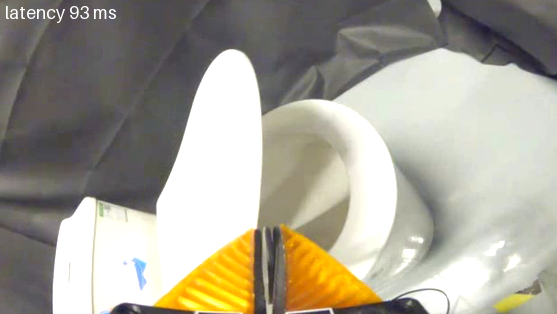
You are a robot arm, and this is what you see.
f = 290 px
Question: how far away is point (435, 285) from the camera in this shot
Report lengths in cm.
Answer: 55.4 cm

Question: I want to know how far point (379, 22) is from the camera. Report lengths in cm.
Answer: 84.7 cm

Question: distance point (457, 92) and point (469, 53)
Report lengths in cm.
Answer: 15.4 cm

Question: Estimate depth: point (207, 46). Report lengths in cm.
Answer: 90.6 cm

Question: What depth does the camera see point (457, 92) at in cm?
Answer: 74.2 cm

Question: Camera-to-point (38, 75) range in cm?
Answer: 66.1 cm

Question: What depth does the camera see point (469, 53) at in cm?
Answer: 70.7 cm

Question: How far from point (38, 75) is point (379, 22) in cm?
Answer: 116.3 cm

